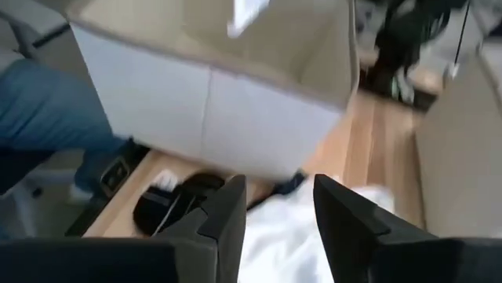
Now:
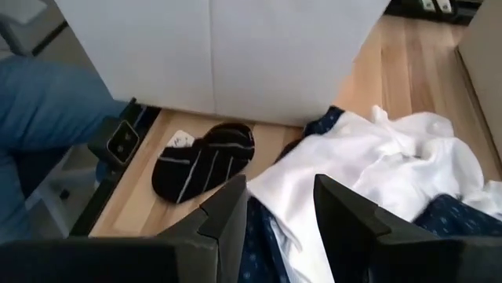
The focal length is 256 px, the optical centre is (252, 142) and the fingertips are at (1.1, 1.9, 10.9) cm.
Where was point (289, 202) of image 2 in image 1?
[250, 251]
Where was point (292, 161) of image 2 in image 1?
[255, 217]
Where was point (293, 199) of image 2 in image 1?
[252, 250]
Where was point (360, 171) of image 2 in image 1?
[306, 236]
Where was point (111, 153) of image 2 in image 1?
[102, 185]
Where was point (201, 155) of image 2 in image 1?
[180, 197]
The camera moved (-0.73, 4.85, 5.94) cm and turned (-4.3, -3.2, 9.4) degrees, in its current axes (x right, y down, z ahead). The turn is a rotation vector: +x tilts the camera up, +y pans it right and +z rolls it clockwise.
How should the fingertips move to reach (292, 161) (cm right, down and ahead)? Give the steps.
Same point in image 1: (255, 217)
Lens distortion: small
With the camera's turn undone = (255, 217) rotated by (4.3, 3.2, -9.4) degrees = (280, 194)
Shift in y = 194 - 161 = 33 px
Pixels from centre = 194 - 142 = 52 px
Depth = (focal length * move down - pixels from centre * move ahead) / shift = (256 * 4.85 - 52 * 5.94) / 33 = (1241.6 - 308.88) / 33 = 932.72 / 33 = 28.3 cm
Right of the camera = (x - centre x) * depth / focal length = (292 - 252) * 28.3 / 256 = 4.4 cm
Down from the camera = (y - centre y) * depth / focal length = (161 - 142) * 28.3 / 256 = 2.1 cm
From the fingertips = (right, down, depth) - fingertips = (4.4, 2.1, 28.3) - (1.1, 1.9, 10.9) = (3.3, 0.2, 17.4) cm
If I closed now, would that point be between the fingertips? no
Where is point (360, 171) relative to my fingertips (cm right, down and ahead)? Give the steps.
Same point in image 1: (306, 236)
Lens distortion: small
With the camera's turn undone = (306, 236) rotated by (4.3, 3.2, -9.4) degrees = (333, 205)
Shift in y = 205 - 171 = 34 px
Pixels from centre = 205 - 142 = 63 px
Depth = (focal length * move down - pixels from centre * move ahead) / shift = (256 * 4.85 - 63 * 5.94) / 34 = (1241.6 - 374.22) / 34 = 867.38 / 34 = 25.5 cm
Right of the camera = (x - centre x) * depth / focal length = (360 - 252) * 25.5 / 256 = 10.8 cm
Down from the camera = (y - centre y) * depth / focal length = (171 - 142) * 25.5 / 256 = 2.9 cm
From the fingertips = (right, down, depth) - fingertips = (10.8, 2.9, 25.5) - (1.1, 1.9, 10.9) = (9.7, 1.0, 14.6) cm
If I closed now, would that point be between the fingertips? no
